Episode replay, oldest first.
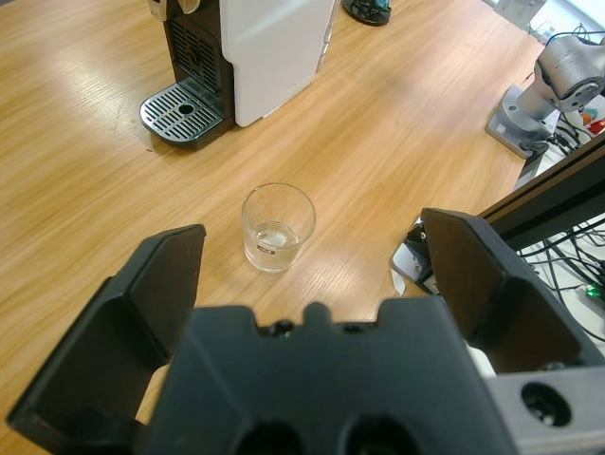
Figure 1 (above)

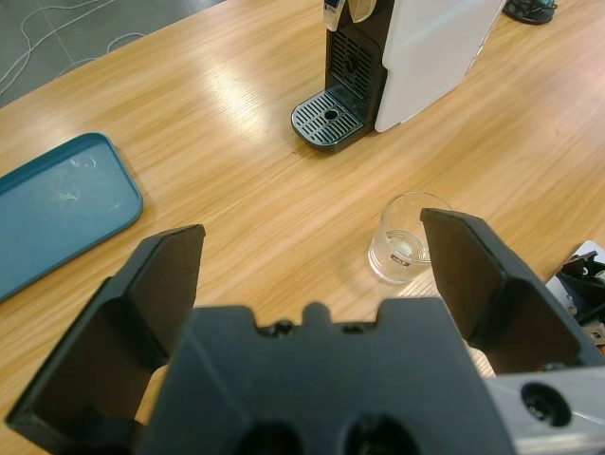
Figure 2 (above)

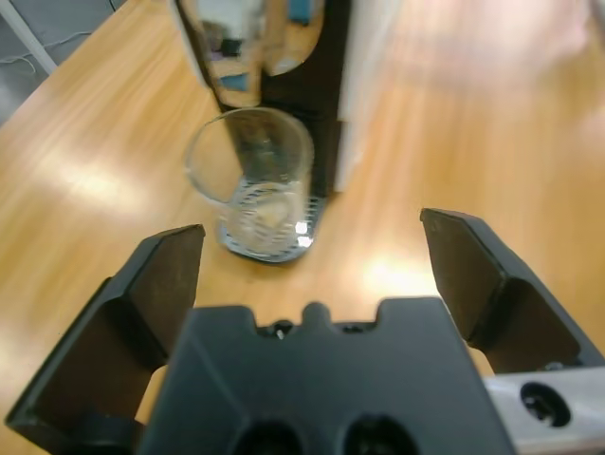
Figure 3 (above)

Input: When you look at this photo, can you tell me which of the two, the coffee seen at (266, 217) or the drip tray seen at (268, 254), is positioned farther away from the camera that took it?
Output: The drip tray.
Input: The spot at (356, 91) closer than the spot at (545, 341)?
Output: No.
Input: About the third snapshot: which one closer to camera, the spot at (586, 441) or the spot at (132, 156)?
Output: The spot at (586, 441).
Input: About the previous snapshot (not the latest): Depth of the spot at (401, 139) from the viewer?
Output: 16.0 inches.
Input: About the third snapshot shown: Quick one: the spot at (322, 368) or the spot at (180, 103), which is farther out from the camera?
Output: The spot at (180, 103).
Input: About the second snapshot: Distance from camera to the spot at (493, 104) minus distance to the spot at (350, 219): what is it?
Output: 3.0 inches.
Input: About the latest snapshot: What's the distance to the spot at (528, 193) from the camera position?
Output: 11.0 inches.
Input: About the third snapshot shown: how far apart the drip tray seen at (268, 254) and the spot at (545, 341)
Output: 7.3 inches.
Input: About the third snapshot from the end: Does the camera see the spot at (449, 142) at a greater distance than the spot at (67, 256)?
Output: Yes.
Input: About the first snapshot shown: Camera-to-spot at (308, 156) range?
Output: 16.5 inches.
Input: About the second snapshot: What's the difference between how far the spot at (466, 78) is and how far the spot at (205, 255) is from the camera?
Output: 4.7 inches.
